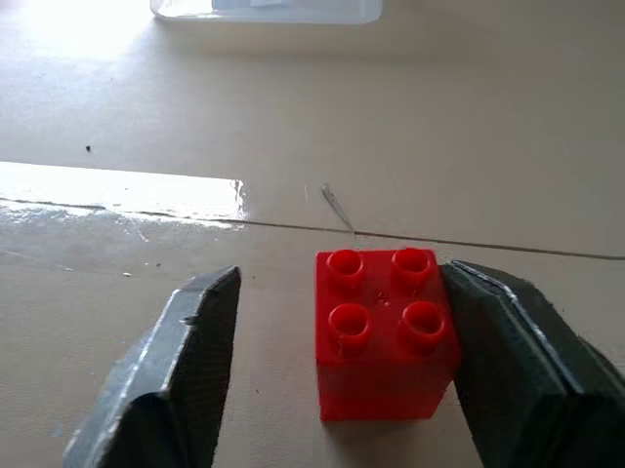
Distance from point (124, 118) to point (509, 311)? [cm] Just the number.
21.9
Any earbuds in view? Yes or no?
No.
